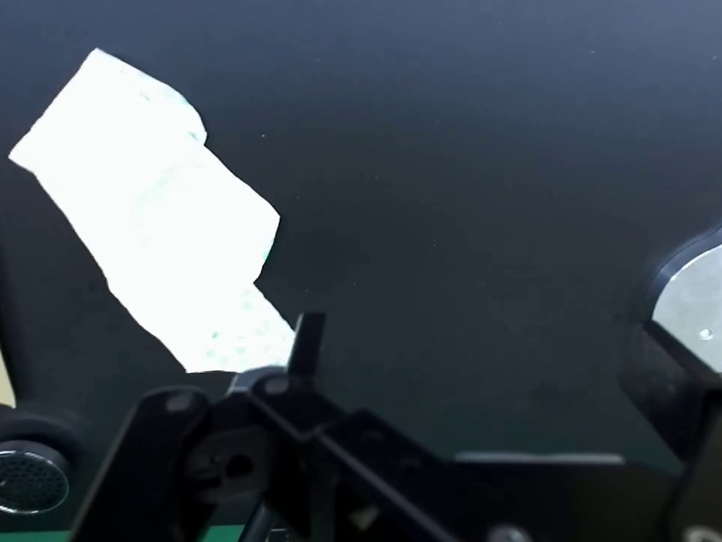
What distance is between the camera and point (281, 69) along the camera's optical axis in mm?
431

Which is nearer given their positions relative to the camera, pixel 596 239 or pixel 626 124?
pixel 626 124

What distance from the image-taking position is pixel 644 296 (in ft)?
1.871

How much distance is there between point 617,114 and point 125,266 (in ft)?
1.474

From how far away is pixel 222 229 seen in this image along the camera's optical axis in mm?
484

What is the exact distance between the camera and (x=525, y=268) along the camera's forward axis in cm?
53.8

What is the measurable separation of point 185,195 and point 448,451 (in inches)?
16.38

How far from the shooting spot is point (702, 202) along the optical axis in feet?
1.714

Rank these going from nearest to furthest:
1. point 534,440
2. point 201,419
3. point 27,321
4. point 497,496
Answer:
point 497,496
point 201,419
point 27,321
point 534,440

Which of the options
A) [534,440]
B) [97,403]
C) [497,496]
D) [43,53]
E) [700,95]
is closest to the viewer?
[497,496]

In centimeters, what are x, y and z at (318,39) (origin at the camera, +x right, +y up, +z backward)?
(-3.2, 17.7, -42.3)

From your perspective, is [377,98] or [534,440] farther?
[534,440]

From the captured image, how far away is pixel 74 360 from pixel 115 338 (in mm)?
48

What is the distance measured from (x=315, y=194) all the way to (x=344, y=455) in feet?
1.339

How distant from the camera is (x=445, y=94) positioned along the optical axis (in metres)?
0.452

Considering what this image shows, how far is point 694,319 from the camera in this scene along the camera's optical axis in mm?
576

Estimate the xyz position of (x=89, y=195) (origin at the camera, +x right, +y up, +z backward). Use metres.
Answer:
(-0.216, 0.060, -0.445)

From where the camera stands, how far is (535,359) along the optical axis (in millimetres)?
595

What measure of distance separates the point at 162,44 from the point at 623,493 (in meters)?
0.430

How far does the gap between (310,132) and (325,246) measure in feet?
0.344

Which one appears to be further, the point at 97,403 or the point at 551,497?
the point at 97,403

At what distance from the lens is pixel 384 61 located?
0.435 m

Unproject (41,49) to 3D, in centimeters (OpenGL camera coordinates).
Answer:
(-23.2, 16.1, -40.9)
